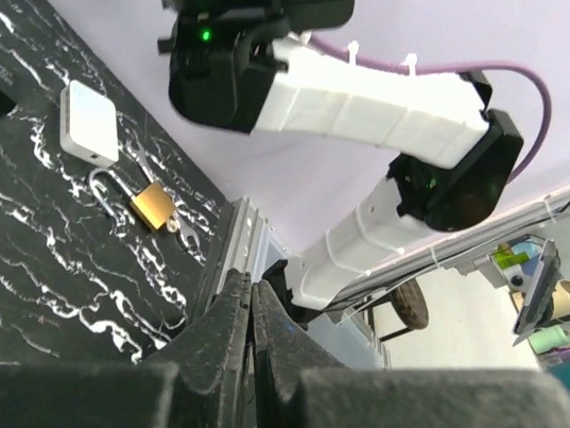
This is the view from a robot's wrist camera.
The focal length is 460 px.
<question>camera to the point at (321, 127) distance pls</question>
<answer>34.6cm.</answer>
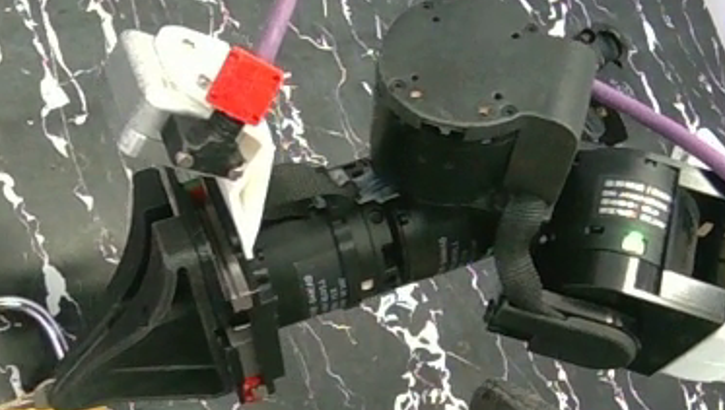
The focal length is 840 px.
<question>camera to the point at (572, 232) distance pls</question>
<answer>33.4cm.</answer>
